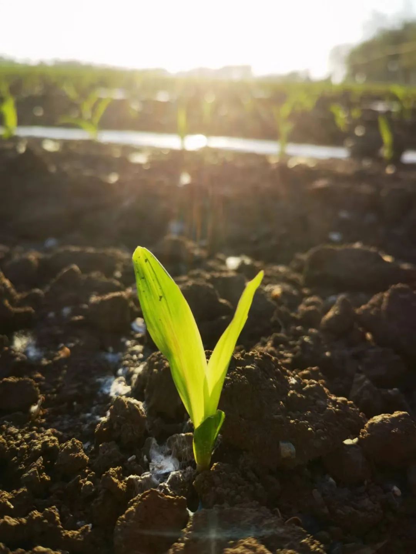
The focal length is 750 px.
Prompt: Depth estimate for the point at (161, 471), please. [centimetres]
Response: Looks like 27.5cm.

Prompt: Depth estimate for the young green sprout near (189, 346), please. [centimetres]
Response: Looks like 24.6cm.

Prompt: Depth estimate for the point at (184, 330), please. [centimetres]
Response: Looks like 24.4cm.

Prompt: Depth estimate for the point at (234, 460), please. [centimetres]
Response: Looks like 27.3cm.

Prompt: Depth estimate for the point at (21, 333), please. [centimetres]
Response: Looks like 36.7cm.

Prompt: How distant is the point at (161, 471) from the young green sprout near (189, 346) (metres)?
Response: Best guess: 0.058m.

